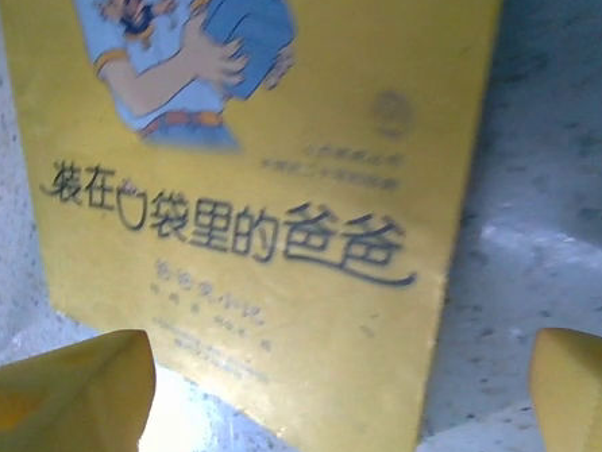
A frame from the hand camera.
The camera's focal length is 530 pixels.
how to center the jaws on the thick yellow book at pixel (251,16)? left or right, up or down, how much
No need to be exact. -> I'd say 2 cm to the left and 5 cm up.
Estimate how much forward motion is left before the fingertips draw level with the thick yellow book at pixel (251,16). No need to be exact. -> 5 cm more.
